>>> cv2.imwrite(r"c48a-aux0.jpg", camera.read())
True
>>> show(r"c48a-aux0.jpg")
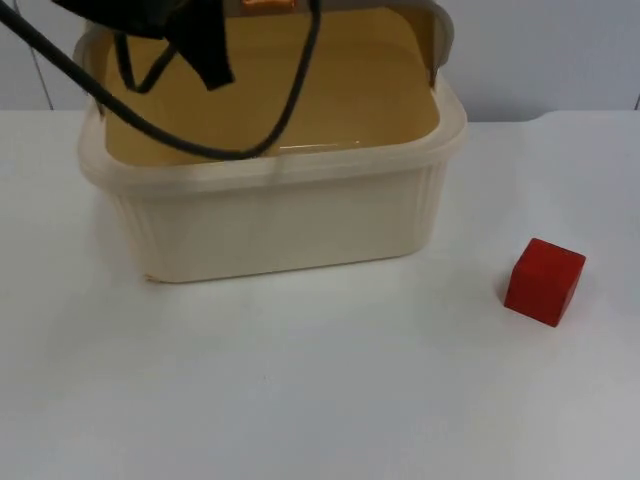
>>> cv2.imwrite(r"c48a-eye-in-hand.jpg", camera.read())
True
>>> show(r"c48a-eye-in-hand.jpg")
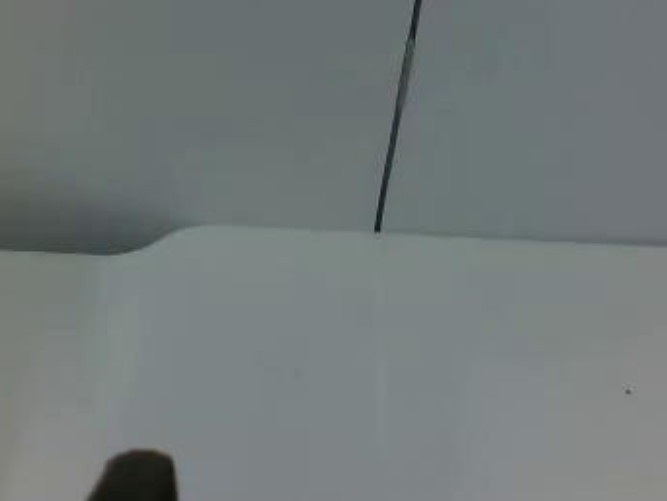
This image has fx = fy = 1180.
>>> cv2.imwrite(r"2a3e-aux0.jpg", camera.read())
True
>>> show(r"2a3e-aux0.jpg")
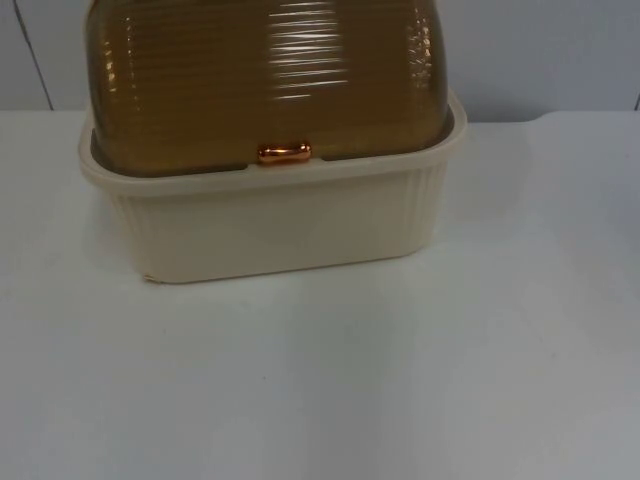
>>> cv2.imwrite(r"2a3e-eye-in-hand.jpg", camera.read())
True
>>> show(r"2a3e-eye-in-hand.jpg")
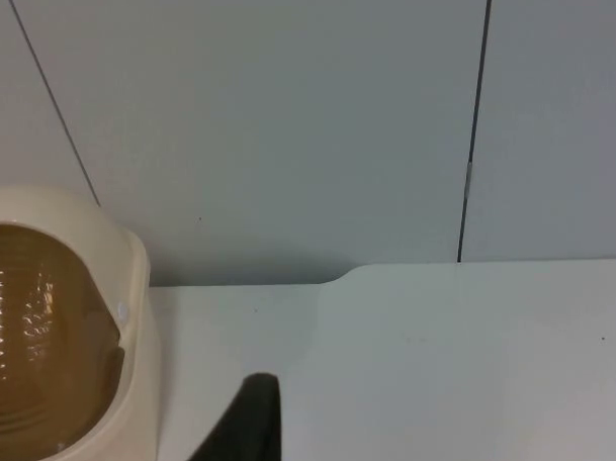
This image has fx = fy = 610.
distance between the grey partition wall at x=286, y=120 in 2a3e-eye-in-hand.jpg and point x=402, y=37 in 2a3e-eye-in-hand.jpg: 13.1 centimetres
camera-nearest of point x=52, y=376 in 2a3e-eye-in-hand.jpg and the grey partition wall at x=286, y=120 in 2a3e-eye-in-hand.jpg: Point x=52, y=376 in 2a3e-eye-in-hand.jpg
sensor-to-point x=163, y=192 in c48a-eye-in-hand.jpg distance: 69.2 centimetres
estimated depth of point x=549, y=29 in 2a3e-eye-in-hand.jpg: 50.3 centimetres
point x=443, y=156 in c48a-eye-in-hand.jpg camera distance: 67.3 centimetres
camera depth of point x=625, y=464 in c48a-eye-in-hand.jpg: 62.1 centimetres
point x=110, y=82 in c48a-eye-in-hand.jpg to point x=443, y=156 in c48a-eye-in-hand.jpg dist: 19.1 centimetres
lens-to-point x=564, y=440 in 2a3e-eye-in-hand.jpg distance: 54.0 centimetres
